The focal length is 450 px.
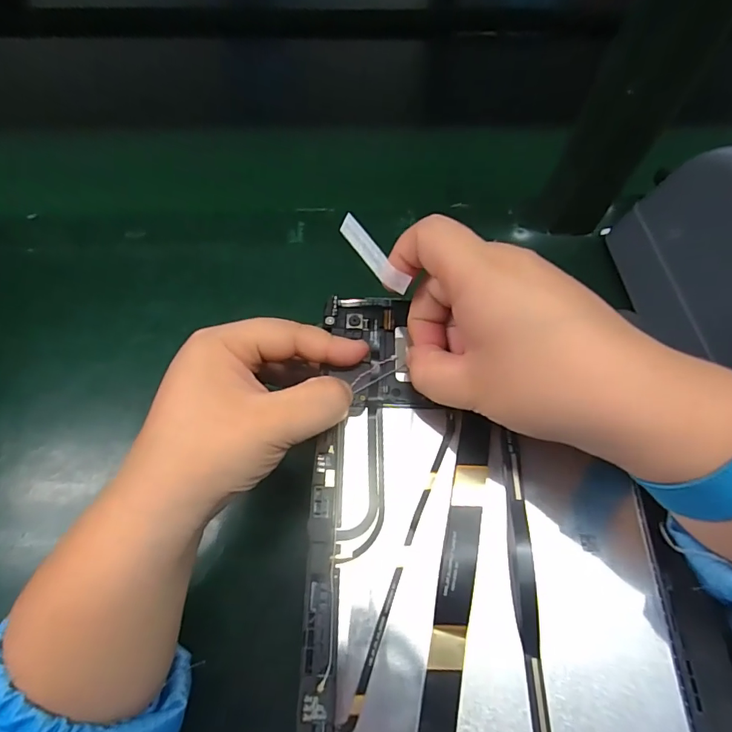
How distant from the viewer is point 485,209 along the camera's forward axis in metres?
0.410

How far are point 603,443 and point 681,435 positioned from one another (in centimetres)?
2.4

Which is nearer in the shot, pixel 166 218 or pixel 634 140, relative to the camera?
pixel 634 140

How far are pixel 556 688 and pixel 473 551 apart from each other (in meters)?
0.055

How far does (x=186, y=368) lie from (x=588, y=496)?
0.196 metres

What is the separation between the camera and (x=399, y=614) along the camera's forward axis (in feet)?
0.580

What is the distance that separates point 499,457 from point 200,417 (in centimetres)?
13.1

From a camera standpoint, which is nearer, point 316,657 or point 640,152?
point 316,657

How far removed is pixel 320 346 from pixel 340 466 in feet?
0.181

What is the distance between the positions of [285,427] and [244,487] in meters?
0.030

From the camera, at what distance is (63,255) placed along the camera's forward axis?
0.373 metres

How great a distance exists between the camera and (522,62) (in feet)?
1.927

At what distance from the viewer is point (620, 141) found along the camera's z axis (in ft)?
1.069

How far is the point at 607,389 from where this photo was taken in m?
0.153

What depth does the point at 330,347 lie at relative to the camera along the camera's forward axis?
0.693 ft

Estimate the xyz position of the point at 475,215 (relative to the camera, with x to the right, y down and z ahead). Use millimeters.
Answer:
(99, -136, 406)

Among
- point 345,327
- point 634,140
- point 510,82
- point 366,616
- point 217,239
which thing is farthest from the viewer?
point 510,82

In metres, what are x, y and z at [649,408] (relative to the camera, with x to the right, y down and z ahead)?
(0.094, 0.014, 0.148)

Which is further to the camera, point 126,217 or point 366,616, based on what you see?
point 126,217

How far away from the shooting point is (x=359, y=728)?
160 millimetres

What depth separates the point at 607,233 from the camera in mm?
387

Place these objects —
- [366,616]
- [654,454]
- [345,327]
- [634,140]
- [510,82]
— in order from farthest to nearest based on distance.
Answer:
[510,82] > [634,140] > [345,327] > [366,616] > [654,454]

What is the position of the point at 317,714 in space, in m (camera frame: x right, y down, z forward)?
(-0.017, 0.124, 0.160)
